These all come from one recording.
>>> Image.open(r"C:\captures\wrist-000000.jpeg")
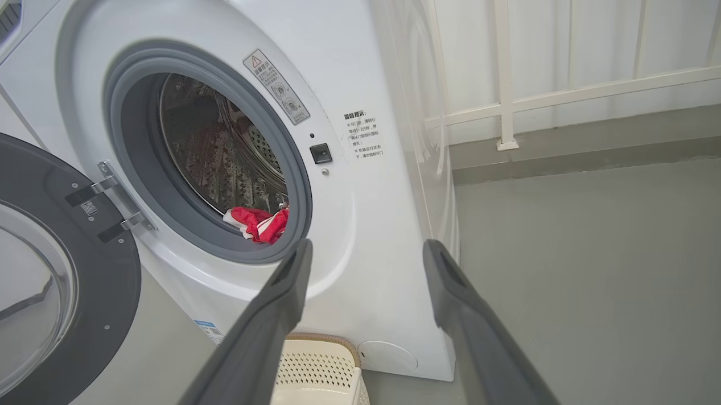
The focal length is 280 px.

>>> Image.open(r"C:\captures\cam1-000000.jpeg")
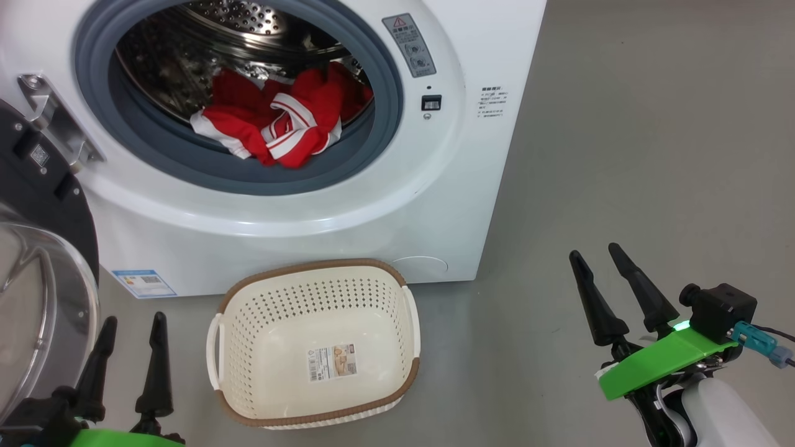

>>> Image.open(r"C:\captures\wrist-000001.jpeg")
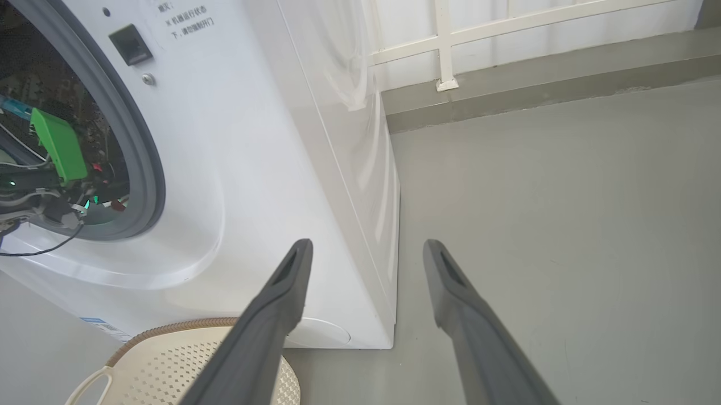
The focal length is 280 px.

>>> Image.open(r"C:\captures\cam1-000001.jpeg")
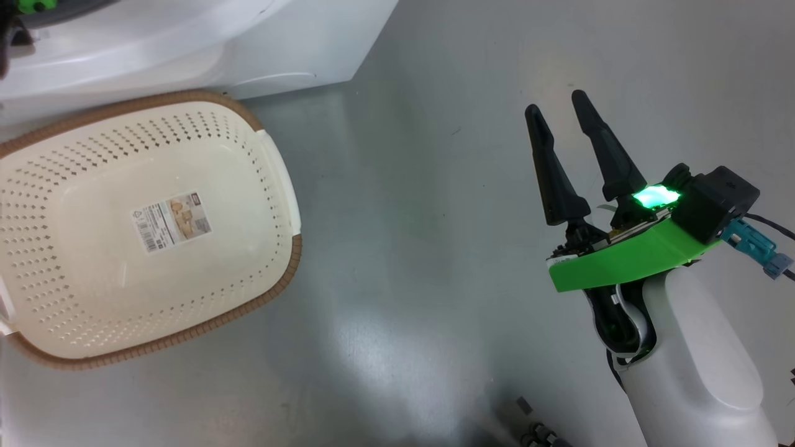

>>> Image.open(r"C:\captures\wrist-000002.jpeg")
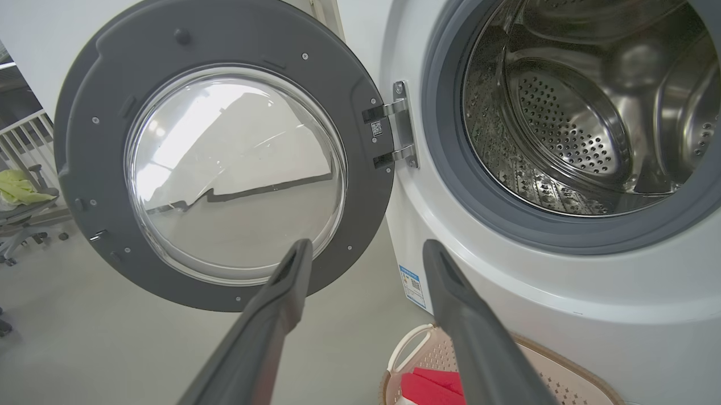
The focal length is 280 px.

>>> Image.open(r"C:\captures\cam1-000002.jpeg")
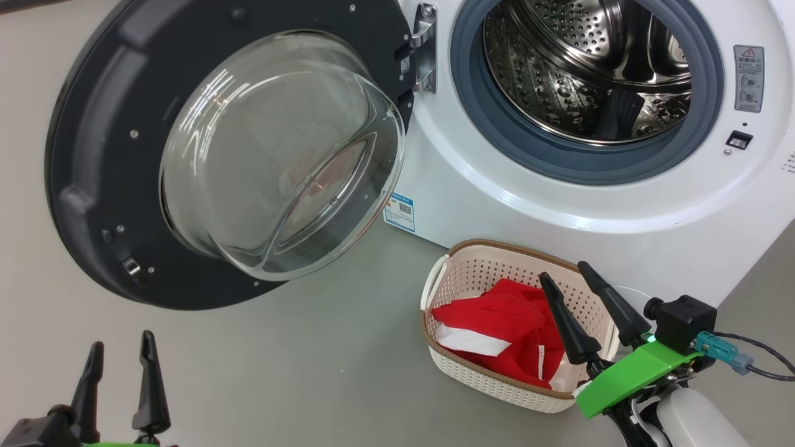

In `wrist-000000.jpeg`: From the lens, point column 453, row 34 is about 81.7 centimetres away.
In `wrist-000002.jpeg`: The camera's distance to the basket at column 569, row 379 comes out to 35.5 centimetres.
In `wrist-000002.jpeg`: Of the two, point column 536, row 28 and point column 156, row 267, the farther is point column 536, row 28.
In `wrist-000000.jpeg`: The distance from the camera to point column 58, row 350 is 36.7 centimetres.
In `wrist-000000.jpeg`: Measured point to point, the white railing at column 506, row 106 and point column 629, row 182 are 39.5 centimetres apart.
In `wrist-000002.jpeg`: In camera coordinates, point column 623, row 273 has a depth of 27.9 centimetres.
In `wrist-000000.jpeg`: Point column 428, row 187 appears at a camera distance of 33.6 centimetres.
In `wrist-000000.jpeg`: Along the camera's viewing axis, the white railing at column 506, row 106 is 87.0 centimetres out.
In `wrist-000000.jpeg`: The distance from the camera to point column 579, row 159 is 82.2 centimetres.
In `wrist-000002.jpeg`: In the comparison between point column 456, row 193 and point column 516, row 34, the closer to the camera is point column 456, row 193.
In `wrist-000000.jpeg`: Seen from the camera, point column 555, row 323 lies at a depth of 49.5 centimetres.
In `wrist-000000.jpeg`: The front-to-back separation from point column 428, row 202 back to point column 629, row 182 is 41.3 centimetres.
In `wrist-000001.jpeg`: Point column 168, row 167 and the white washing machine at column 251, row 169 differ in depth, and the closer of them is the white washing machine at column 251, row 169.
